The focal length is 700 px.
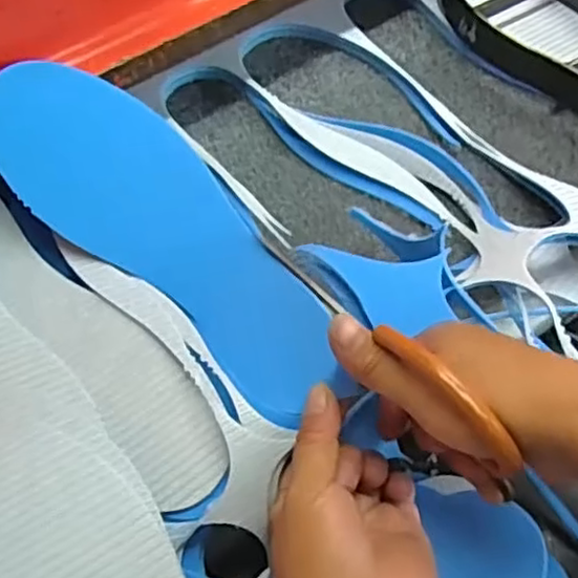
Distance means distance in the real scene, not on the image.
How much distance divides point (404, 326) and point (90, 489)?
18.7 cm

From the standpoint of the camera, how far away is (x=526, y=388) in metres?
0.291

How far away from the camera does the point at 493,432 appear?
0.293 meters

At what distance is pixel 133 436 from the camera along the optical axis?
1.217ft

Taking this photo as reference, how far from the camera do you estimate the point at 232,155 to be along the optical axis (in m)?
0.504

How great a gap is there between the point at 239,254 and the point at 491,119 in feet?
0.771

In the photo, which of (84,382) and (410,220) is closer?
(84,382)

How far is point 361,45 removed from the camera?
54.4cm

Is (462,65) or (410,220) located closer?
(410,220)

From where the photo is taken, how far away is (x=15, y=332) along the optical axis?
40.4 cm

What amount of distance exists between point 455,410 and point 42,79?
29.4 centimetres

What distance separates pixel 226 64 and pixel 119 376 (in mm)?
260

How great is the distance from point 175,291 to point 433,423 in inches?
6.91

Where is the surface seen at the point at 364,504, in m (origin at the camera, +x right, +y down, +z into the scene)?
(0.040, 0.115, 0.378)

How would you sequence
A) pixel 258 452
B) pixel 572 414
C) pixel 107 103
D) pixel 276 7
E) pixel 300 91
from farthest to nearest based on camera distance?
1. pixel 300 91
2. pixel 276 7
3. pixel 107 103
4. pixel 258 452
5. pixel 572 414

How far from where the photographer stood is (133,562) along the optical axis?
1.120 ft

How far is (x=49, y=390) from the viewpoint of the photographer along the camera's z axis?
1.261ft

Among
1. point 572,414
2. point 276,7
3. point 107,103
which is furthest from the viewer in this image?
point 276,7

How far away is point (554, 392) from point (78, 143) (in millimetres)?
295

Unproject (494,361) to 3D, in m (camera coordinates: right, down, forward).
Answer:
(0.088, 0.031, 0.304)

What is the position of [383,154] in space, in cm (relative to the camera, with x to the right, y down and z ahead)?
(6.6, -9.4, 49.0)

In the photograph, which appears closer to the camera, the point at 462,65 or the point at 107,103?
the point at 107,103

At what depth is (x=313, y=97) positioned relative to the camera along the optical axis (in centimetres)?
53.3
